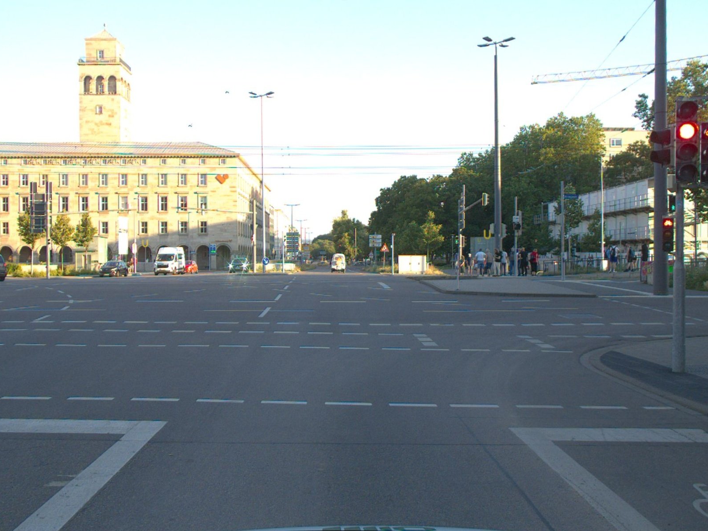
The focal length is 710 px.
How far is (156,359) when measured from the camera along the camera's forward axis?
1074 centimetres

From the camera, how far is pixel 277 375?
951 centimetres

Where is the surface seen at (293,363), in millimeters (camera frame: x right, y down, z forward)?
(-897, 1377, 10556)

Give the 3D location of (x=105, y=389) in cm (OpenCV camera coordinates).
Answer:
(-290, 138, 829)

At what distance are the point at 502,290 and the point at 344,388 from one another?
17.8 m

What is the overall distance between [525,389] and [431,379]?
1210 mm

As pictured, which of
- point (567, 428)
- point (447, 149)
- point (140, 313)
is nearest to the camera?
point (567, 428)

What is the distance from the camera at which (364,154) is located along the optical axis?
39.2 meters

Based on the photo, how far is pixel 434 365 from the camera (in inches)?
422

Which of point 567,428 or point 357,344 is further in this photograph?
point 357,344

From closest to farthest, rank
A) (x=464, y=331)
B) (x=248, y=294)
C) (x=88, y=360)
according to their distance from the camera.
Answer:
(x=88, y=360), (x=464, y=331), (x=248, y=294)

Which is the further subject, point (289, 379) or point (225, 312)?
point (225, 312)

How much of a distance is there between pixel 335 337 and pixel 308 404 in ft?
19.8

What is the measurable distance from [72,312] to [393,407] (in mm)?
13617

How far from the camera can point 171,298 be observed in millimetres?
24360

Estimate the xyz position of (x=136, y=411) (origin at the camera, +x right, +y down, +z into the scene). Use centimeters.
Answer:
(-216, 139, 709)

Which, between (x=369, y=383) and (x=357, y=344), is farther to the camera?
(x=357, y=344)

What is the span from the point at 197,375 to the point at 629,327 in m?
10.3

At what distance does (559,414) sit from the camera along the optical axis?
24.3ft

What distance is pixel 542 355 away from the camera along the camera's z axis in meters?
11.7

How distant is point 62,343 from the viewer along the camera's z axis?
40.8ft

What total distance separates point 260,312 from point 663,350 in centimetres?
1028

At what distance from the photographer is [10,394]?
793 cm
